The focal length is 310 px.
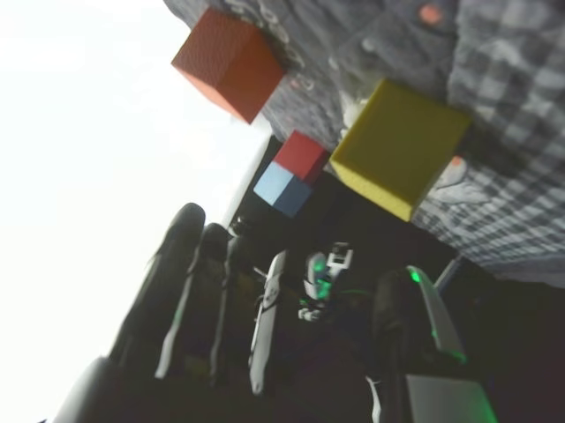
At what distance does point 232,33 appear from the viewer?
22.9 centimetres

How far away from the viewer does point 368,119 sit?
15.6 centimetres

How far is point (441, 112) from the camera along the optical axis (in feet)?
0.47

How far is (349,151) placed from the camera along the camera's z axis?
0.16 meters

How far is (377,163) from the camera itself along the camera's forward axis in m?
0.15

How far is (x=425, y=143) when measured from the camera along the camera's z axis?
14.5 centimetres

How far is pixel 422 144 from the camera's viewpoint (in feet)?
0.48
